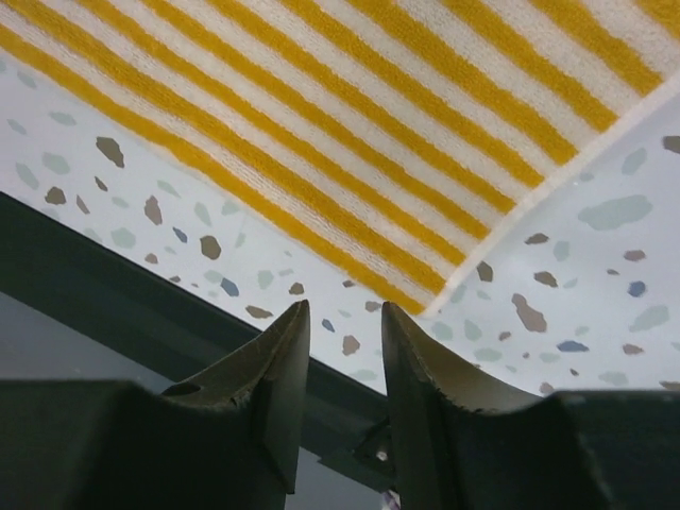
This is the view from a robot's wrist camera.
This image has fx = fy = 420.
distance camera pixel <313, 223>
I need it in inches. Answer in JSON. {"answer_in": 9.0}
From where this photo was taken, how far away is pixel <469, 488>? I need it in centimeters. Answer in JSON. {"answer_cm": 5.3}
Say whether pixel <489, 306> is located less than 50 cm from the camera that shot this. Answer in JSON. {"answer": true}
